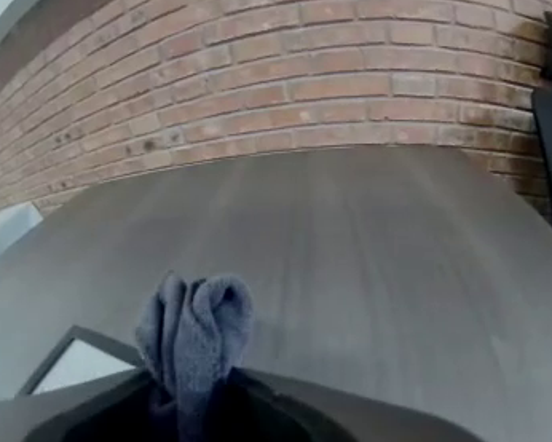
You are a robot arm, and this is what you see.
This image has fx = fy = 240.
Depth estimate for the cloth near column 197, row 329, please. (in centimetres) Maybe 8.7 centimetres.
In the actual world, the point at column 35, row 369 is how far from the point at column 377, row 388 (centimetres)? Approximately 33.6 centimetres.
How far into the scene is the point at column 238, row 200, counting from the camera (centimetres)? Roughly 44.2 centimetres.
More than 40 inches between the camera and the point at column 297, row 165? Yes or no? no
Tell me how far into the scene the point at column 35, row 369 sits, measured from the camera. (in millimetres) Looks like 143 millimetres.
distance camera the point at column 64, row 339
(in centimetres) About 18.2 centimetres.
